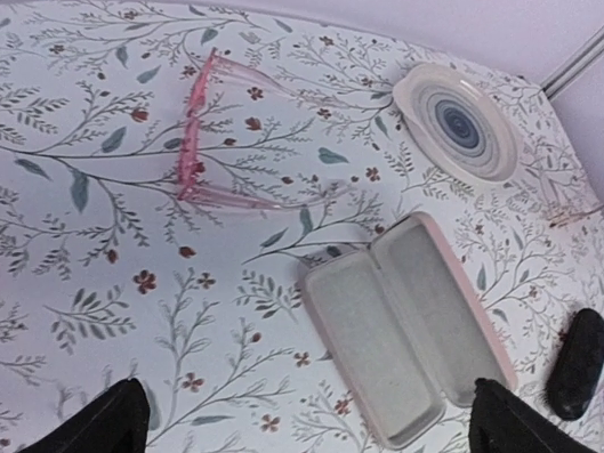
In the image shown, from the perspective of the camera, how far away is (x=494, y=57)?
579 mm

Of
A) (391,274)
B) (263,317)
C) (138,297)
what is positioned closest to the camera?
(138,297)

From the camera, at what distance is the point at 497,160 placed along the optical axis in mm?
457

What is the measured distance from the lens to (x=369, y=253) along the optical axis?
32.5cm

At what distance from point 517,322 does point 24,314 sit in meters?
0.458

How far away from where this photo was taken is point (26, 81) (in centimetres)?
28.4

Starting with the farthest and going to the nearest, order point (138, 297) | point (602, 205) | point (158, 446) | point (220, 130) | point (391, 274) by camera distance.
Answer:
point (602, 205), point (220, 130), point (391, 274), point (138, 297), point (158, 446)

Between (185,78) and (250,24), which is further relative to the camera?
(250,24)

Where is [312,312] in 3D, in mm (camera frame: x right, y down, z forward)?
(8, 66, 296)

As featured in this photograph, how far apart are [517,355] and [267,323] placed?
10.73 inches

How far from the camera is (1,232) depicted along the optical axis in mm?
234

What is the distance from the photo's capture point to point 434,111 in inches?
17.56

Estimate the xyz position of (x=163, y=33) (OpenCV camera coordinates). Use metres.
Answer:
(-0.148, -0.204, 0.362)

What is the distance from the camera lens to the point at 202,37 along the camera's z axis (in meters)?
0.377

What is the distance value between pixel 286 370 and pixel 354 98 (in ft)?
0.969

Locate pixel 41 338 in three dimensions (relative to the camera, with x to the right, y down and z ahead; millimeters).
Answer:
(-179, 79, 221)

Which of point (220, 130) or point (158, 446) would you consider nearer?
point (158, 446)

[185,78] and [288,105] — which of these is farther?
[288,105]

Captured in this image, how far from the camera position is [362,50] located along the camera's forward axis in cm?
46.2

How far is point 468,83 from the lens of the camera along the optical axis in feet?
1.594

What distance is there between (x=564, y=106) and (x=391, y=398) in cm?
71.7

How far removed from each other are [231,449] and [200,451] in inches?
0.85

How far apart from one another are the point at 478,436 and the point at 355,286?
0.727 feet
